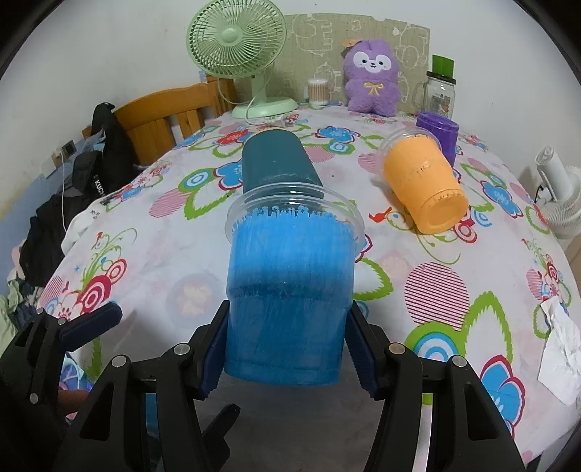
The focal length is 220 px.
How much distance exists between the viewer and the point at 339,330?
3.40 inches

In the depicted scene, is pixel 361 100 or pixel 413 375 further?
pixel 361 100

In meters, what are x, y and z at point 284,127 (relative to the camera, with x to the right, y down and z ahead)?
(-0.007, -0.228, 0.379)

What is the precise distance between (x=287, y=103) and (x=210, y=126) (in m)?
0.20

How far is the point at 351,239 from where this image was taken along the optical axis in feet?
0.33

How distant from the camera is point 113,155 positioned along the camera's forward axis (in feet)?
2.04

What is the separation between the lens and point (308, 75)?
48.4 centimetres

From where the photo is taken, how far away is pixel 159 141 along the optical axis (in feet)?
2.33

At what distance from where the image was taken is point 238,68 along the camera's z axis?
352 millimetres

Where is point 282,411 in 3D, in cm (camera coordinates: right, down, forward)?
(-0.3, 8.8, 9.8)

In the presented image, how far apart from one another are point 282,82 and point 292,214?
628 mm

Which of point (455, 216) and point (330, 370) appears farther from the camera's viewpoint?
point (455, 216)

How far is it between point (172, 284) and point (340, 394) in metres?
0.14

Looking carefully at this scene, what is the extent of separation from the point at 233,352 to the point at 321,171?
0.738 feet

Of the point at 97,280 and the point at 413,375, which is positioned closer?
the point at 413,375

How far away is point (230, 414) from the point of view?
3.33 inches

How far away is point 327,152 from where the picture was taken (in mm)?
287

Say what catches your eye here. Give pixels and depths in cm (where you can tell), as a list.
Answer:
- table [472,298]: 12.5 cm
- orange cup [425,185]: 14.6 cm
- dark teal cup [276,163]: 16.4 cm
- purple cup [438,134]: 18.0 cm
- white fan [561,189]
